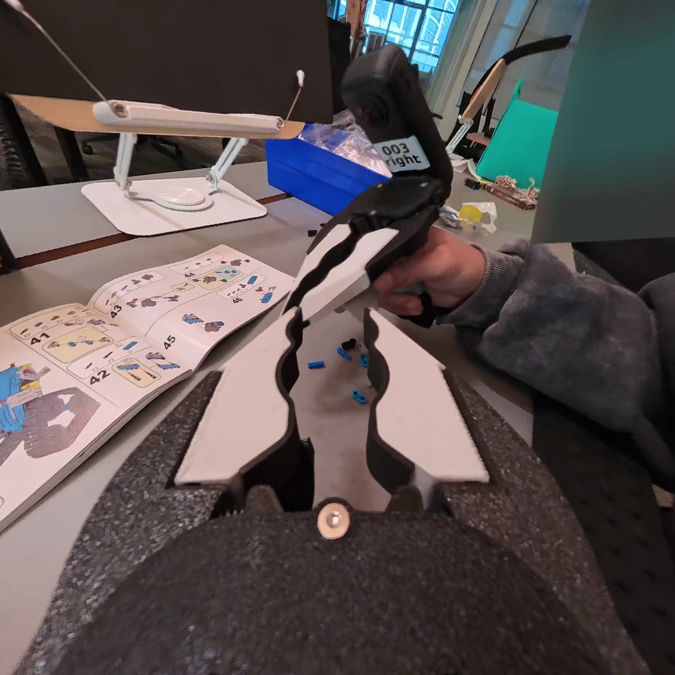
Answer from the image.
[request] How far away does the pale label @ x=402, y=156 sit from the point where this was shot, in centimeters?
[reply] Looks like 21.6cm.
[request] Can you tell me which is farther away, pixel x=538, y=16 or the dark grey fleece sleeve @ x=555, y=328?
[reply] Pixel x=538, y=16 sits farther back.
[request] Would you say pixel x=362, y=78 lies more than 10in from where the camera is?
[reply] nope
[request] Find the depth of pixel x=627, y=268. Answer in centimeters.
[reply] Somewhere near 102.1cm.
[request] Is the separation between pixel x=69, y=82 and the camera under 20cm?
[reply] nope
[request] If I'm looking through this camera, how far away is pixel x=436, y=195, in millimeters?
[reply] Estimated at 209mm.
